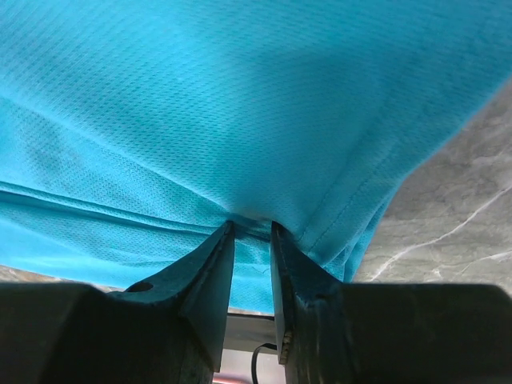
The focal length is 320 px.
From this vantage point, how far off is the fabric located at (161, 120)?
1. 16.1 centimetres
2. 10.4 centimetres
2
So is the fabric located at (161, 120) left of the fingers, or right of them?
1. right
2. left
2
